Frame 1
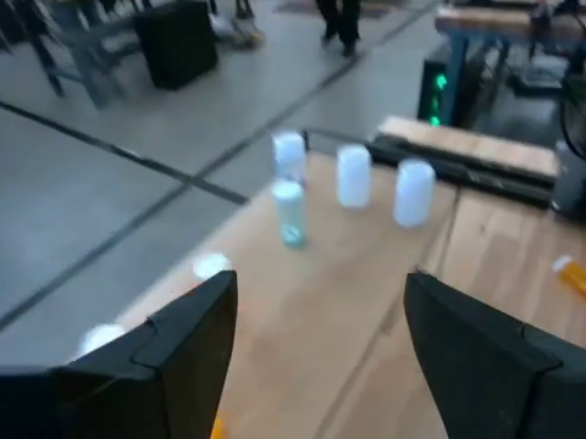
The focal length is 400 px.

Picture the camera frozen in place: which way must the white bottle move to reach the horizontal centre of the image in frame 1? Left
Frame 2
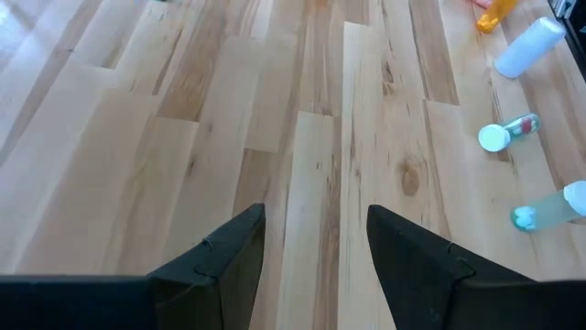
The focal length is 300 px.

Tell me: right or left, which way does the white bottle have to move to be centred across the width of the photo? Left
